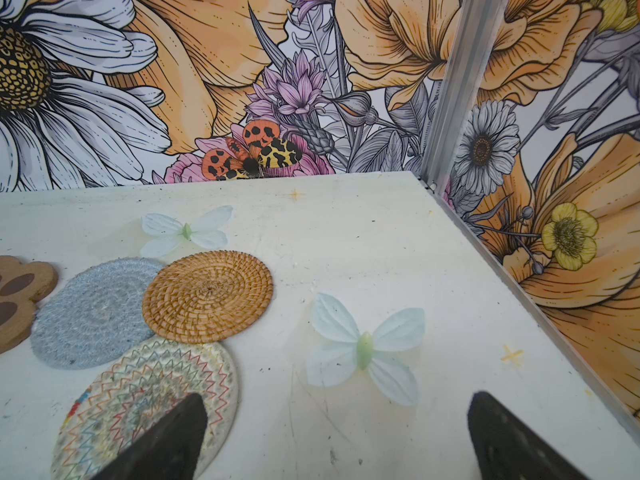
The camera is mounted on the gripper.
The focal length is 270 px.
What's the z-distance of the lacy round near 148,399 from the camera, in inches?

~7.4 inches

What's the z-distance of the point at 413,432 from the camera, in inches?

~6.7 inches

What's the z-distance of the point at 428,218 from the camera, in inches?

~13.9 inches

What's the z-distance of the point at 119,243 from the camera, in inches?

~12.3 inches

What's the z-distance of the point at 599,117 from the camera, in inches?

~9.3 inches

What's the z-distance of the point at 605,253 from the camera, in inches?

~9.2 inches

